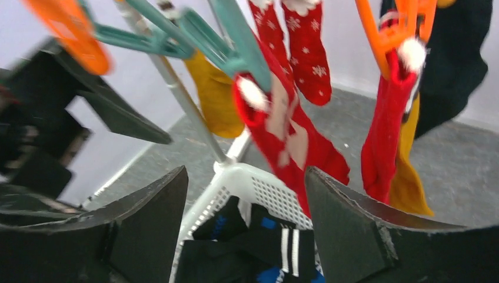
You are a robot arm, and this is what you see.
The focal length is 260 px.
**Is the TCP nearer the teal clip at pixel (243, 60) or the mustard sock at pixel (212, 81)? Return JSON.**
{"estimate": "teal clip"}

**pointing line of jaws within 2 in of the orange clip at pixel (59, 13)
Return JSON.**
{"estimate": false}

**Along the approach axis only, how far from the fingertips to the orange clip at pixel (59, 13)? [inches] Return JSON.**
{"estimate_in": 2.6}

